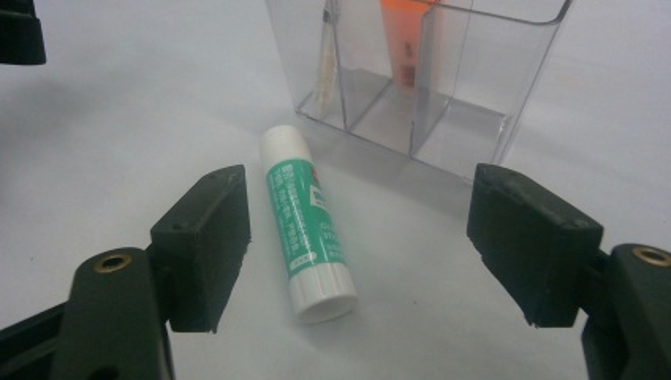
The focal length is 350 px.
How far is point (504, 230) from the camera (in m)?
0.085
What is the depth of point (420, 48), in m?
0.135
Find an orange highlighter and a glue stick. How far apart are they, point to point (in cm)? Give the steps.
Orange highlighter: at (404, 64), depth ≈ 14.5 cm
Glue stick: at (322, 292), depth ≈ 12.6 cm
Gap across the image ≈ 9.7 cm
Depth gap = 14.5 − 12.6 = 1.9 cm
Distance = √(gap across the image² + depth gap²) = √(9.7² + 1.9²) = 9.9 cm
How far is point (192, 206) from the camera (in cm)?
7.6
